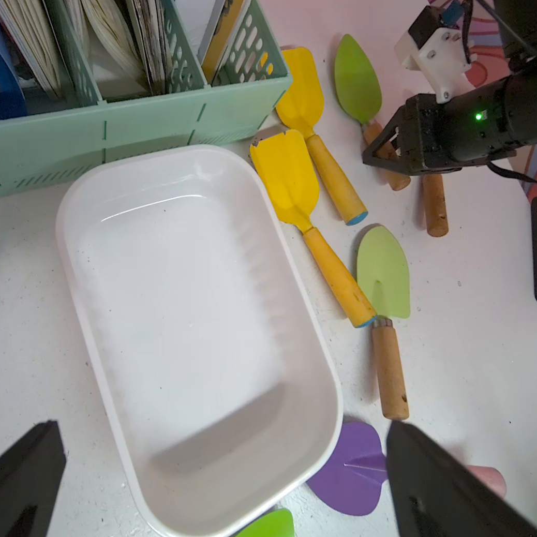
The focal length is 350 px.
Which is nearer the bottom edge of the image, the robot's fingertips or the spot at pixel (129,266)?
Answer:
The robot's fingertips
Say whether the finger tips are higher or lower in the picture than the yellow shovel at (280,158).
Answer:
Lower
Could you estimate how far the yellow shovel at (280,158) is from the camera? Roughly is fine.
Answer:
370 mm
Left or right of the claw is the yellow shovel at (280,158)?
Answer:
Right
